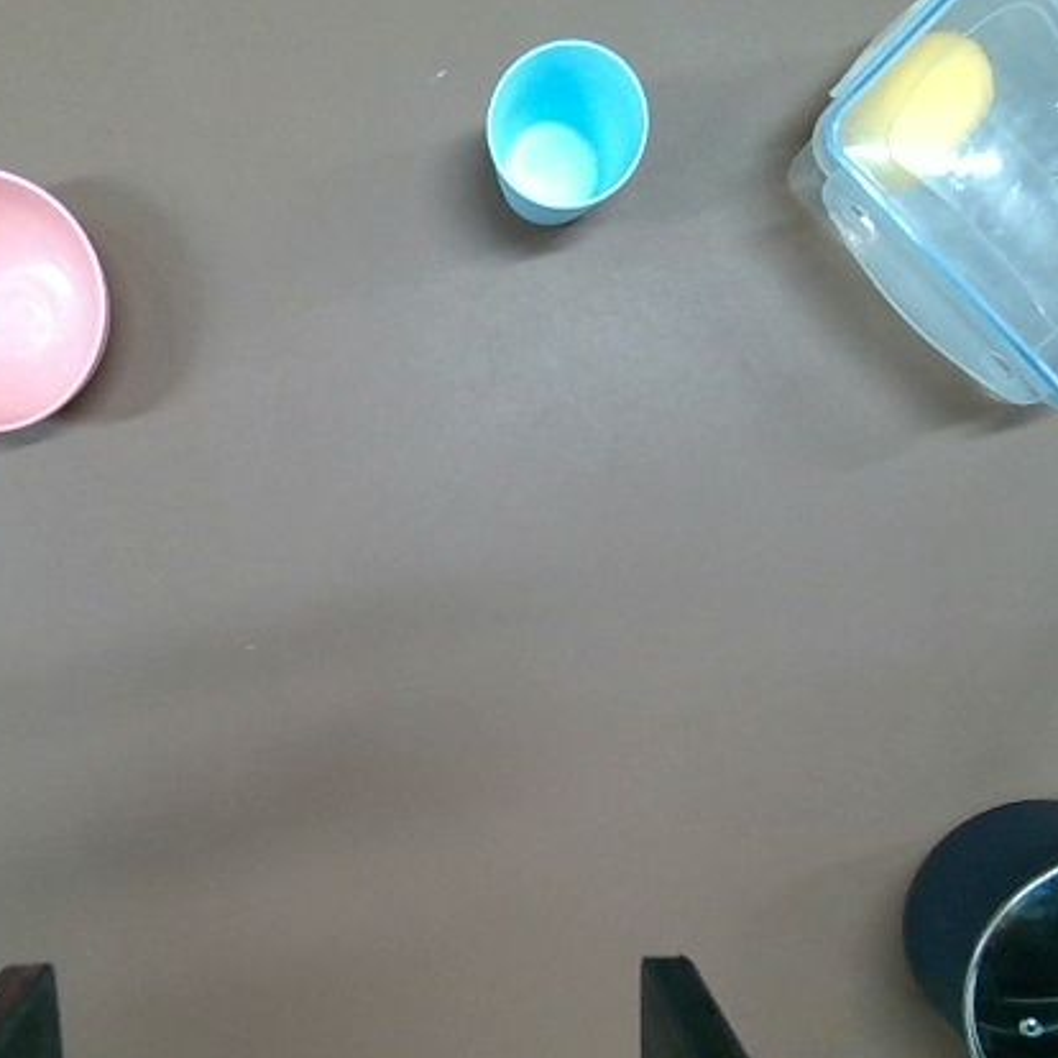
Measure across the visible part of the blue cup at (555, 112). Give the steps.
Real span ≈ 8.0 cm
Opposite edges: (521, 60), (608, 195)
Span in pixels = sqrt((608 - 521)^2 + (195 - 60)^2) = 161 px
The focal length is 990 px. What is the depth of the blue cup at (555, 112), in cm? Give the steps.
Depth = focal length * real span / span in pixels = 990 * 8.0 / 161 = 49.2 cm
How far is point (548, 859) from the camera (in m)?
0.609
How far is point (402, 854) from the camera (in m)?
0.613
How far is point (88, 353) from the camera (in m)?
0.547
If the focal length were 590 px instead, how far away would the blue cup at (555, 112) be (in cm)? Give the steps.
Depth = focal length * real span / span in pixels = 590 * 8.0 / 161 = 29.3 cm
